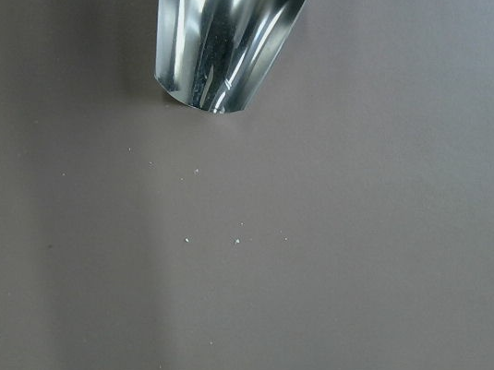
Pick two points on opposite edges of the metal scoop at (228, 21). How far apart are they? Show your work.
Physical size ≈ 9.2 cm
Endpoints: (156, 18), (294, 24)
Size in the image = sqrt((294 - 156)^2 + (24 - 18)^2) = 138 px
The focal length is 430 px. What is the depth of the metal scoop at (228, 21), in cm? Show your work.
Depth = focal length * physical size / size in the image = 430 * 9.2 / 138 = 28.7 cm
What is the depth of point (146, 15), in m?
0.31
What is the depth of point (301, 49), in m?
0.32
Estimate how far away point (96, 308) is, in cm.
33.9
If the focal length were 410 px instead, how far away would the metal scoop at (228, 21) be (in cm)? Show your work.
Depth = focal length * physical size / size in the image = 410 * 9.2 / 138 = 27.3 cm
